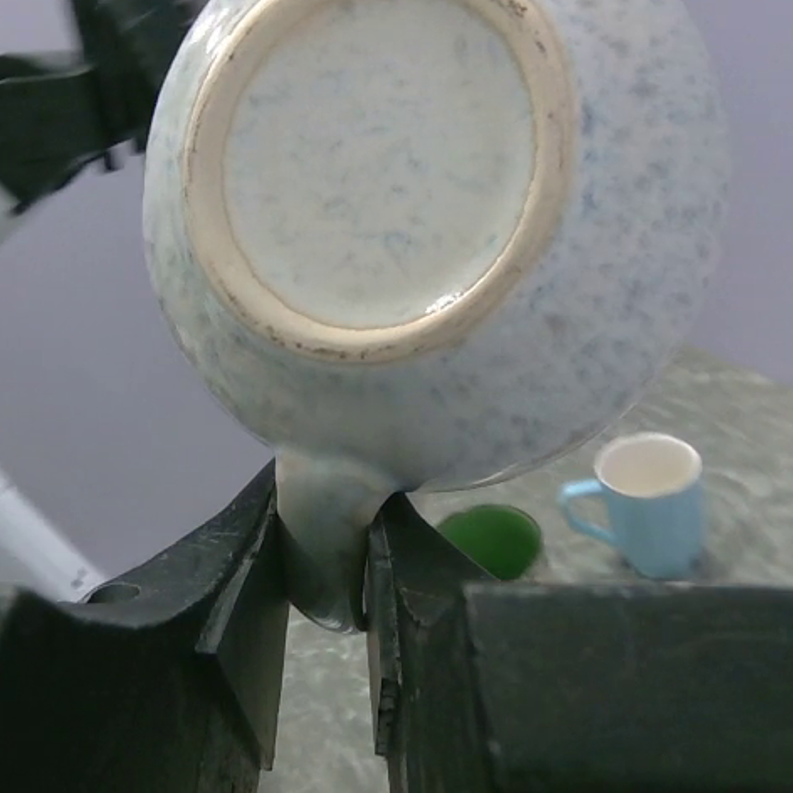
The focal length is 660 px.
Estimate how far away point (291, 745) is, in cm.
57.1
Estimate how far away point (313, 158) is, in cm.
8.0
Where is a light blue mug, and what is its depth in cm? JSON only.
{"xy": [647, 521], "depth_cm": 54.7}
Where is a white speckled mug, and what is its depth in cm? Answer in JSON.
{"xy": [434, 207], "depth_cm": 7.7}
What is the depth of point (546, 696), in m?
0.031
